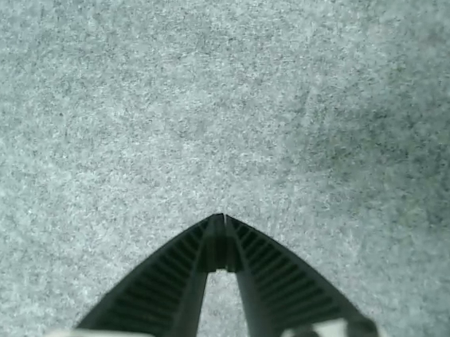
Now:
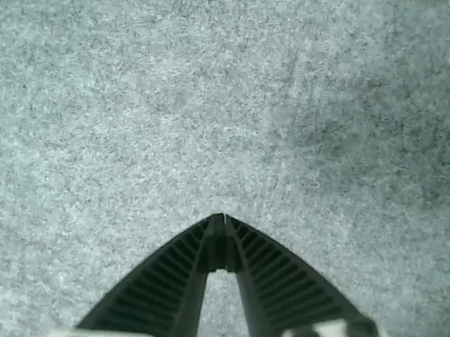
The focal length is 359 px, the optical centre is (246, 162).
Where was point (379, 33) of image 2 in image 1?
[384, 70]
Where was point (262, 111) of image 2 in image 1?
[276, 139]
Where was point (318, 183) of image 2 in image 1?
[328, 206]
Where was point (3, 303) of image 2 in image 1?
[30, 315]
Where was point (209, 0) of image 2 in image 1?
[229, 39]
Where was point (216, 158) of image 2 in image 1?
[233, 181]
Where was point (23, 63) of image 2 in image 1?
[61, 94]
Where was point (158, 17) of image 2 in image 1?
[184, 54]
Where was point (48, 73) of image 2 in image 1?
[82, 102]
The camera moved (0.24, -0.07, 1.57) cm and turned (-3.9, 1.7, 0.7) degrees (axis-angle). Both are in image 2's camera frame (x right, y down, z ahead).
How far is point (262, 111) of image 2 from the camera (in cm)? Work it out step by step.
Same point in image 1: (276, 139)
Lens distortion: small
Without the rotation = (276, 139) rotated by (3.9, -1.7, -0.7) degrees = (265, 114)
Disparity in x = 265 - 262 = 3 px, too small to triangulate
Depth: about 18.9 cm
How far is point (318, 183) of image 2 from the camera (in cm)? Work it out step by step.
Same point in image 1: (328, 206)
Lens distortion: small
Without the rotation = (328, 206) rotated by (3.9, -1.7, -0.7) degrees = (317, 180)
Disparity in y = 180 - 183 = -3 px, too small to triangulate
Depth: about 19.0 cm
